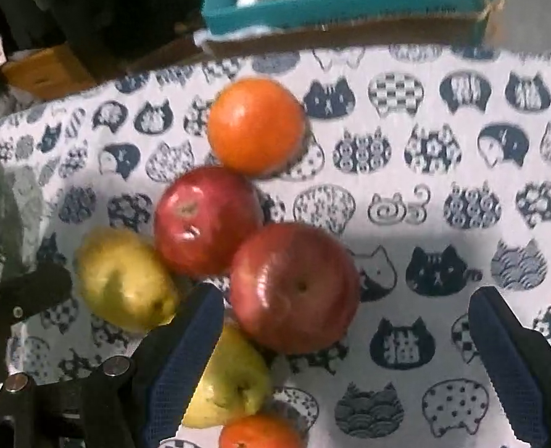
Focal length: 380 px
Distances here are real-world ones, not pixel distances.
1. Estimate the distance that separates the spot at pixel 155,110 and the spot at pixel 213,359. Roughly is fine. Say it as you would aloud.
Twenty-three centimetres
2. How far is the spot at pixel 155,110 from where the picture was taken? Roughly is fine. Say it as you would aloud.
Thirty-two centimetres
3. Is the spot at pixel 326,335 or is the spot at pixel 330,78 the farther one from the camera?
The spot at pixel 330,78
